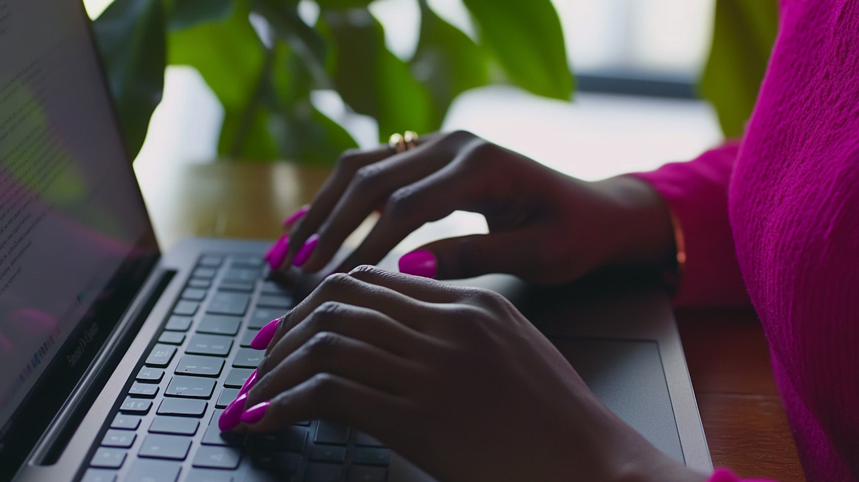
The range from the camera to the laptop hinge is 33.2 cm.
Straight-line distance, the keyboard key near (153, 471) to the laptop hinge near (99, 372): 5.2 cm.
The surface at (546, 47) and the surface at (3, 182) are 26.7 cm apart.
The camera sees the surface at (546, 47) at a depth of 48.4 cm.
The depth at the keyboard key near (153, 471) is 29.6 cm.
From the viewpoint of this photo, the surface at (635, 282) is 39.2 cm away.
